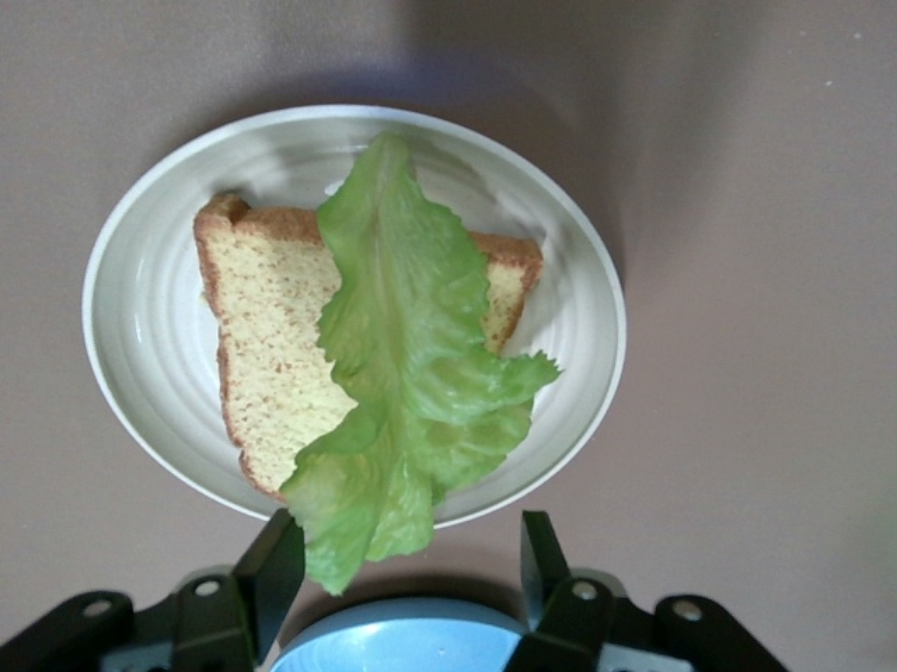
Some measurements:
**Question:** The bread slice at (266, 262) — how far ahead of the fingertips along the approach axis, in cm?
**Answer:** Roughly 2.6cm

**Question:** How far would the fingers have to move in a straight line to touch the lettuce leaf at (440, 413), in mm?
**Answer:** Roughly 42mm

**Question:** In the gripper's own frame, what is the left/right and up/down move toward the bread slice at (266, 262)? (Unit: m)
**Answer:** Left: 0.050m, up: 0.083m

